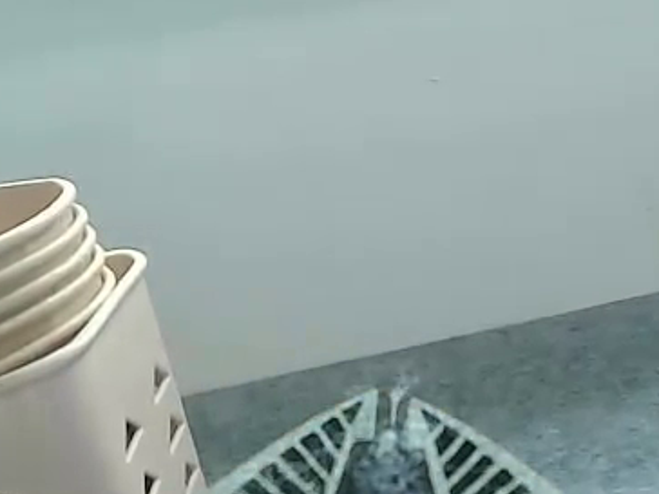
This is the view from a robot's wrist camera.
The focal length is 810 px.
### Which object, the spot at pixel [621, 384] or the spot at pixel [524, 203], has more distance to the camera?
the spot at pixel [524, 203]

### The spot at pixel [554, 464] vs the spot at pixel [252, 120], which is nearer the lens?
the spot at pixel [554, 464]

### distance from camera to the spot at pixel [611, 261]? Answer in centimeters. No need to be exact.
about 48cm

### Along the viewing direction, how far away is the spot at pixel [261, 82]? Answer in centimeters. No need to be exact.
about 44cm

### Length of the straight line joining the spot at pixel [261, 82] and the spot at pixel [554, 464]? Answer in centimeters. No need to be exact.
about 24cm

